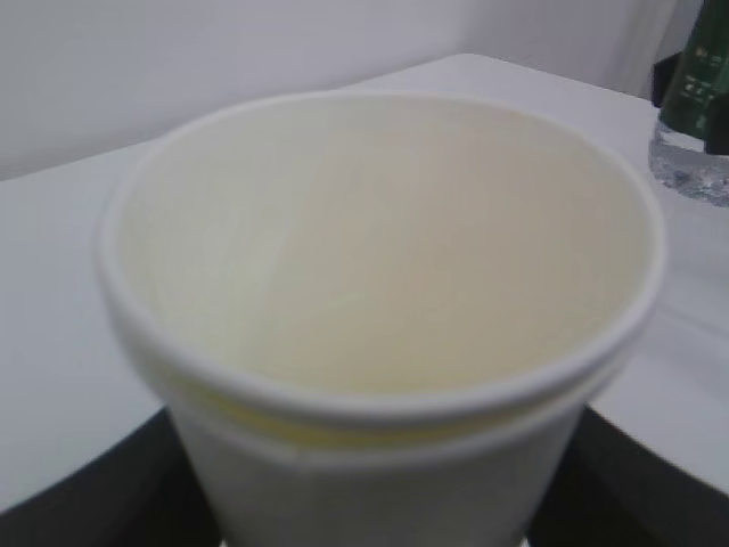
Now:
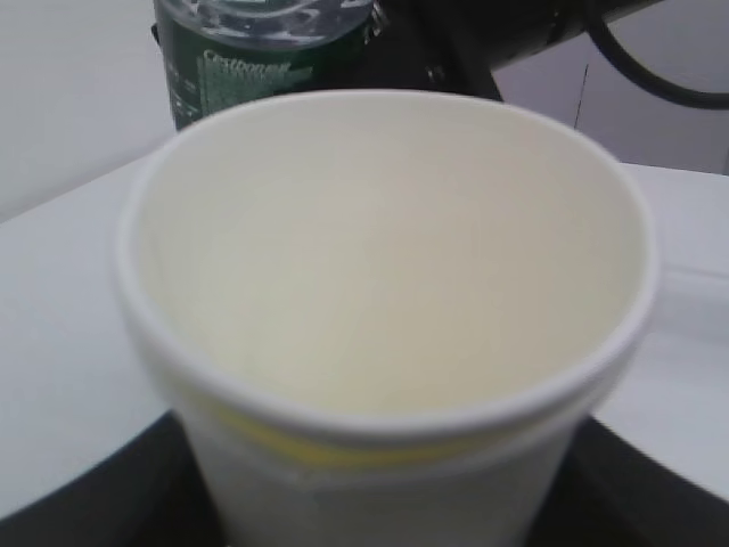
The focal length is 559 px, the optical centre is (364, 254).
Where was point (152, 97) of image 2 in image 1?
[417, 21]
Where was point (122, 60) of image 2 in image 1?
out of view
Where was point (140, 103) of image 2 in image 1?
[408, 25]
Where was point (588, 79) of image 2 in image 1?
out of view
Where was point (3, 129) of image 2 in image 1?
[316, 25]
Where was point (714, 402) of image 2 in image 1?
out of view
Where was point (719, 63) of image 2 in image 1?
out of view
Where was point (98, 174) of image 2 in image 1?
[363, 82]
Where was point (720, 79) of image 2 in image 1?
out of view
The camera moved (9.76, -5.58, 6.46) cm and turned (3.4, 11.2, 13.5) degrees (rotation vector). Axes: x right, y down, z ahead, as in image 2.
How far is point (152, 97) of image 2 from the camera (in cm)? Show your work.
In image 1: (417, 21)
Lens distortion: small
Without the rotation = (417, 21) rotated by (-3.4, -11.2, -13.5) degrees = (257, 64)
Parallax in x = 257 - 152 = 105 px
Pixels from centre = 257 - 364 = -107 px
Depth = (focal length · move right - pixels from centre · move ahead) / parallax = (559 · 9.76 - (-107) · 6.46) / 105 = (5455.84 - (-691.22)) / 105 = 6147.06 / 105 = 58.5 cm
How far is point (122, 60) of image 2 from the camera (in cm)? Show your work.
In image 1: out of view, so can't triangulate
Depth ≈ 55.0 cm
